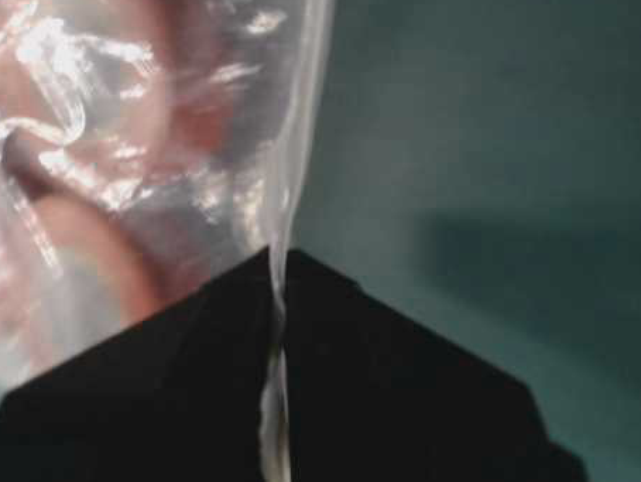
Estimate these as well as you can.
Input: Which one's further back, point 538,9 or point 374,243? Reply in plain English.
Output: Of the pair point 538,9 and point 374,243, the one farther out is point 374,243.
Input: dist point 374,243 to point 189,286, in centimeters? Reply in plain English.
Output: The distance of point 374,243 from point 189,286 is about 4.3 centimetres.
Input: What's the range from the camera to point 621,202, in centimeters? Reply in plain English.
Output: The estimated depth of point 621,202 from the camera is 14.0 centimetres.
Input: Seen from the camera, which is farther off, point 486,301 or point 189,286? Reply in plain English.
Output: Of point 486,301 and point 189,286, the camera is farther from point 189,286.
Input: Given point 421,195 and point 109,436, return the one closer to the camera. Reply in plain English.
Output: Comparing point 421,195 and point 109,436, the smaller distance from the camera belongs to point 109,436.
